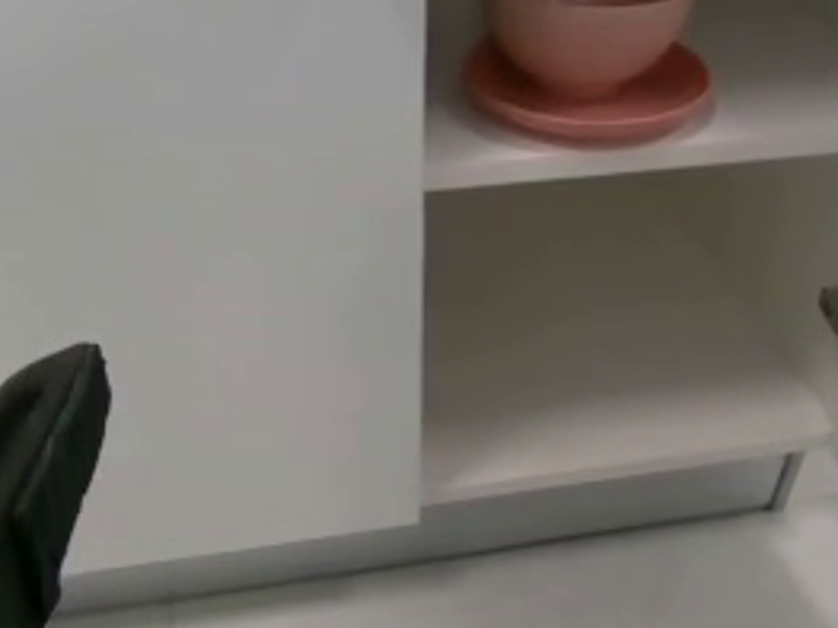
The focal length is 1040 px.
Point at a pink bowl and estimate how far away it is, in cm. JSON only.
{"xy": [575, 36], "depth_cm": 67.4}
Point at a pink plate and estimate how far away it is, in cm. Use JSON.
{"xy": [661, 100], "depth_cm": 69.8}
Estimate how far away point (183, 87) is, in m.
0.58
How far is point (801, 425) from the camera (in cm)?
91.2
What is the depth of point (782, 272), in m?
0.94
